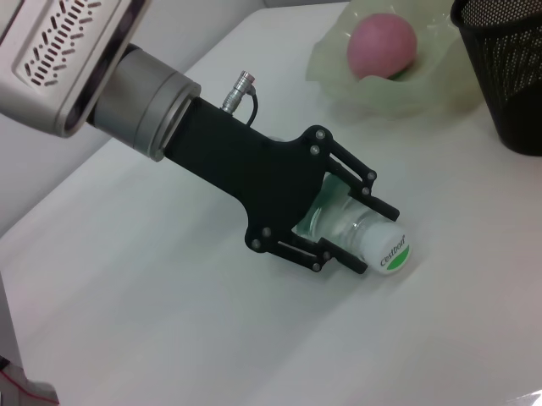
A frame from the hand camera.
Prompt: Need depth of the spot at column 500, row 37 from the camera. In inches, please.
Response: About 11.5 in

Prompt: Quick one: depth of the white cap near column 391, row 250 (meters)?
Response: About 0.326 m

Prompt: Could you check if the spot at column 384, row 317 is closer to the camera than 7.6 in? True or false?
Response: False

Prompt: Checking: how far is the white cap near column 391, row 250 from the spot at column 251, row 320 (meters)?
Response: About 0.123 m

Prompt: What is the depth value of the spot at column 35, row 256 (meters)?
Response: About 0.679 m

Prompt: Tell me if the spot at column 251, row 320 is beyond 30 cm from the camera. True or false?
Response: True

